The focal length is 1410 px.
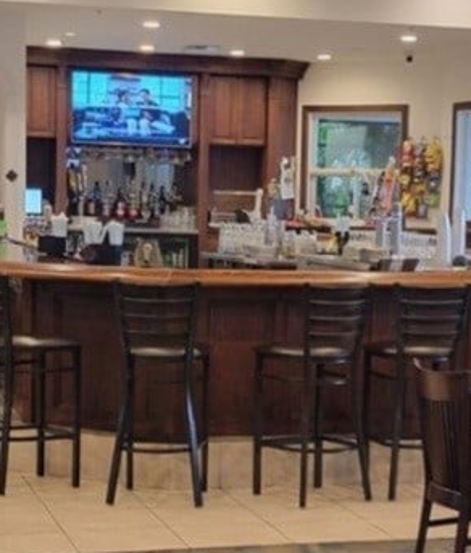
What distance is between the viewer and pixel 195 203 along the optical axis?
15617 mm

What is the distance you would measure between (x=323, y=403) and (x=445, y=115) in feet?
25.5

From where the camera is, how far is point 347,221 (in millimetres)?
10736

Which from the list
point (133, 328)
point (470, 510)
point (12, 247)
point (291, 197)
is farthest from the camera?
point (291, 197)

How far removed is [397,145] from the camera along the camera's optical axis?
1544cm

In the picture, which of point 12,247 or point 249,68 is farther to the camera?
point 249,68

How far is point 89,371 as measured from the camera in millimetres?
7279

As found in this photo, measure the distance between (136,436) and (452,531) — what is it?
180cm

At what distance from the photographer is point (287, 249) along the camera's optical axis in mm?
10313

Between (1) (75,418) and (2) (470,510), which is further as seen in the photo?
(1) (75,418)

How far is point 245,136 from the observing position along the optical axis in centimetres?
1575

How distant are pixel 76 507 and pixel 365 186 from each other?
9.76m

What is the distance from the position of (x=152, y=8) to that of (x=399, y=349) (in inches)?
219

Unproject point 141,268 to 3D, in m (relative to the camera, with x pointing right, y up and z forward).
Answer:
(-0.49, 0.04, 7.36)

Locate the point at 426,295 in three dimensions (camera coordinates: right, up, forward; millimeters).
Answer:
(935, -94, 6872)

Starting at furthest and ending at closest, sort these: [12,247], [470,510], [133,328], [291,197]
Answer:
1. [291,197]
2. [12,247]
3. [133,328]
4. [470,510]

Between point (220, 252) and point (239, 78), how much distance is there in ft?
16.4

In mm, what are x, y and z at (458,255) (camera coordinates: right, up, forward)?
(1416, 133, 8899)

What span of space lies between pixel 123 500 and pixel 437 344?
1.72 meters

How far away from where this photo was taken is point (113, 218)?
15196 millimetres

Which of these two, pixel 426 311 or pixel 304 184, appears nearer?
pixel 426 311

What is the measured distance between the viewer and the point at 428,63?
1478 centimetres

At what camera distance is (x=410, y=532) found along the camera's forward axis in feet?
20.4
